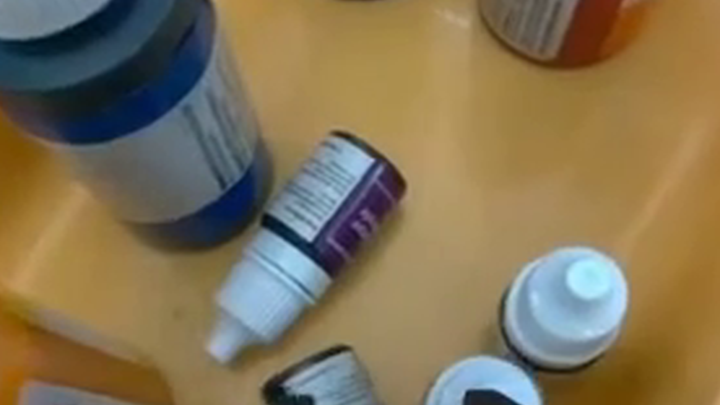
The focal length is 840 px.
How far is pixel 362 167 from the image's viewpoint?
0.16 m

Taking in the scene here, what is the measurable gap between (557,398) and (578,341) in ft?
0.12

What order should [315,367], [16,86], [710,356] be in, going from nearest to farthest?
[16,86]
[710,356]
[315,367]

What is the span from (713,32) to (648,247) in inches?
1.91

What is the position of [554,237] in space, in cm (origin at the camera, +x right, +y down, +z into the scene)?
(3.8, 0.7, 17.0)

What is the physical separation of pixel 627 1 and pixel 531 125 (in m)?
0.03

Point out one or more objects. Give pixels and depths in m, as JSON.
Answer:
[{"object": "blue bottle", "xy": [84, 27], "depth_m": 0.099}]

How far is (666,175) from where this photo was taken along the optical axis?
0.571 ft

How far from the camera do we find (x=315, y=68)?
183 millimetres

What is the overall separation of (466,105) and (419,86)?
0.01 metres

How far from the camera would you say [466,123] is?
0.586 ft

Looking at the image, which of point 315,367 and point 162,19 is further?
point 315,367

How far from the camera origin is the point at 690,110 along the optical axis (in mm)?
178

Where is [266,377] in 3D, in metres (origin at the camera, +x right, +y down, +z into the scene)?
(-0.019, 0.034, 0.162)

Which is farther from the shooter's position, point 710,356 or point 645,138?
point 645,138

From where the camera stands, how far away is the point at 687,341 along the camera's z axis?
5.48 inches

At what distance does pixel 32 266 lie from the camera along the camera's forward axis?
0.17 m

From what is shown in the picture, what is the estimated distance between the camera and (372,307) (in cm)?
16.6
